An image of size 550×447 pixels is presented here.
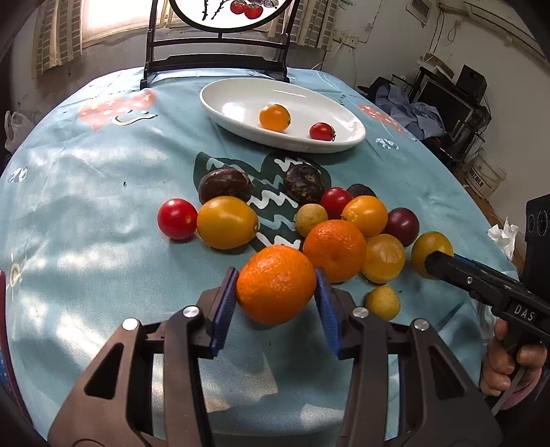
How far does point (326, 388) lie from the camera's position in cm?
9.7

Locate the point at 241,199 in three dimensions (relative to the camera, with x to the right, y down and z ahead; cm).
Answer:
(-2.4, -1.4, 15.2)

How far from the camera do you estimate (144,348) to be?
0.060 m

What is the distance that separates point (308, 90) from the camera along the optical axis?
0.364 meters

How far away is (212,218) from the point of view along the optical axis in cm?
12.9

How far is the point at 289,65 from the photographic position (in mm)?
967

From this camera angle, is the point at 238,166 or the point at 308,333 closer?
the point at 308,333

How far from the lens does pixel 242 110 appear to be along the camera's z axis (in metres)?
0.290

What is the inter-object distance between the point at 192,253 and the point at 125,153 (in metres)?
0.155

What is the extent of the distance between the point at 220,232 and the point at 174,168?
106 mm

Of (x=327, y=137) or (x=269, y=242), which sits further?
(x=327, y=137)

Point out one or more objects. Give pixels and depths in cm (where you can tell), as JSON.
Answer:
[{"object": "round dimpled orange", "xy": [275, 283], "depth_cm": 9.5}, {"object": "white oval ceramic dish", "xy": [237, 93], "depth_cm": 32.0}, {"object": "blue patterned tablecloth", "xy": [86, 178]}]

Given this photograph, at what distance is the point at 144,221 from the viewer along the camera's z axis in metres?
0.146

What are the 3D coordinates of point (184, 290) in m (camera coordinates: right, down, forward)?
(-0.059, 0.047, 0.122)

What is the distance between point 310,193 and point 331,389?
0.516 ft

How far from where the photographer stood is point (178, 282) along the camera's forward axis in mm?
125

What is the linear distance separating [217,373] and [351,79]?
154.2cm

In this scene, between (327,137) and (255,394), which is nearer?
(255,394)
